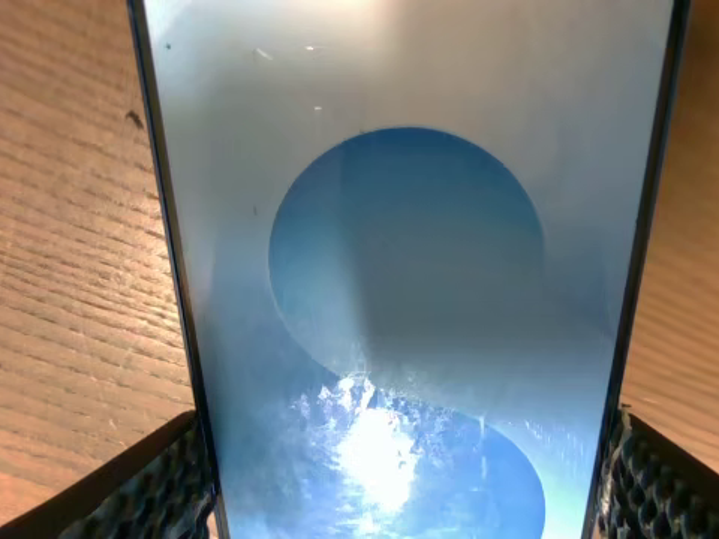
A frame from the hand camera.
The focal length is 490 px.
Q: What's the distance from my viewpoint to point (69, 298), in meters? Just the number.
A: 0.125
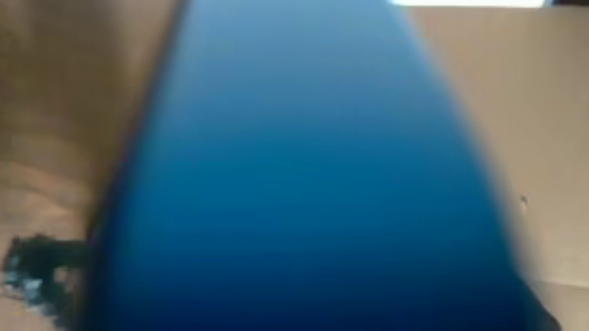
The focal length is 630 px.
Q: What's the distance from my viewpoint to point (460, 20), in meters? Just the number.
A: 0.997
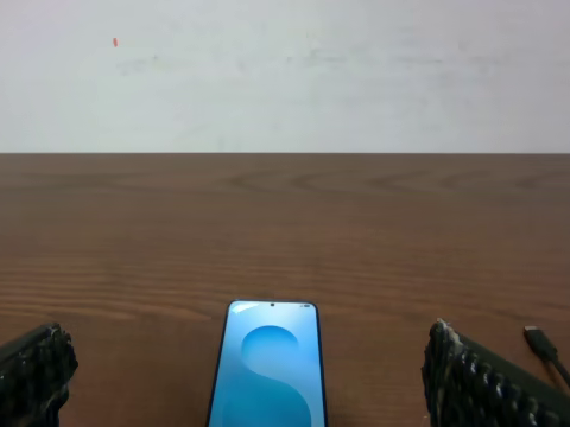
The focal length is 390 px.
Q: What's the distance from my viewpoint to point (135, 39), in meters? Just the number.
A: 0.519
